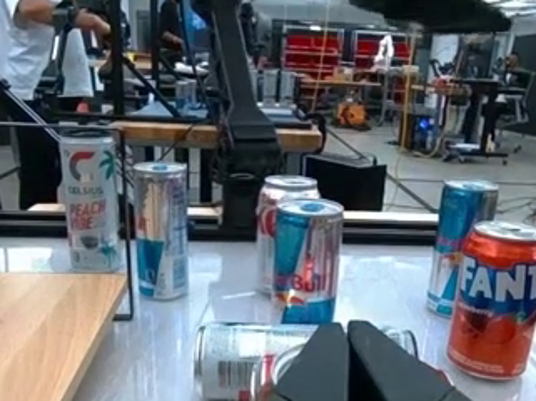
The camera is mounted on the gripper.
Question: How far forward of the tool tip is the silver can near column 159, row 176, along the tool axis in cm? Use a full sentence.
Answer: The axial distance from the jaws to the silver can near column 159, row 176 is 42 cm.

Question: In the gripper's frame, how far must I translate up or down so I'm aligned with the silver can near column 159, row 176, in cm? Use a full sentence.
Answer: The TCP, moving up or down in the end effector's frame to center on the silver can near column 159, row 176, needs to go 5 cm down.

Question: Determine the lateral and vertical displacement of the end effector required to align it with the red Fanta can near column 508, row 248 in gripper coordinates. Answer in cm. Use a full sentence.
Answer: The in-plane displacement from the gripper axis to the red Fanta can near column 508, row 248 amounts to 15 cm to the right and 8 cm down.

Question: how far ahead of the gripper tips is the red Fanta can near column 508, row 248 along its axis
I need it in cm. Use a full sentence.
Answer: Ignoring sideways offset, the red Fanta can near column 508, row 248 is ahead of the fingertips along the gripper's axis by 30 cm.

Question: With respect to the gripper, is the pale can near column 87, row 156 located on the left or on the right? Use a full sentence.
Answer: The pale can near column 87, row 156 is positioned to the gripper's left.

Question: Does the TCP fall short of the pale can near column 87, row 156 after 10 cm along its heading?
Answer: yes

